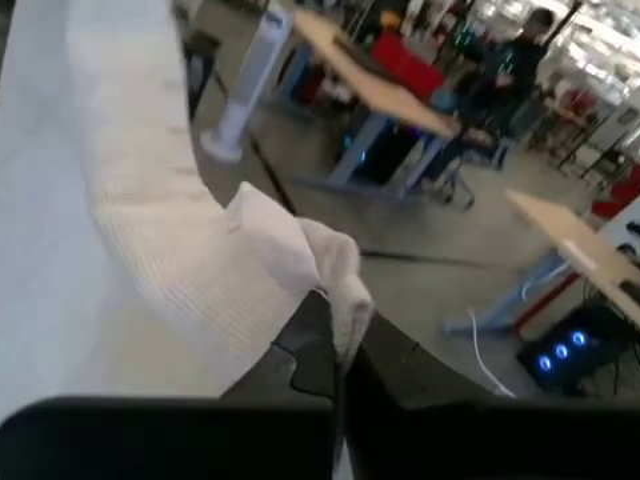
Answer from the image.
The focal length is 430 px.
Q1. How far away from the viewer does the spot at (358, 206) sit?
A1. about 3.31m

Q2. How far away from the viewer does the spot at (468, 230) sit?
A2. about 4.05m

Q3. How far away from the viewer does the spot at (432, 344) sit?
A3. about 2.43m

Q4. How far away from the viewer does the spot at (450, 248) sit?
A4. about 3.54m

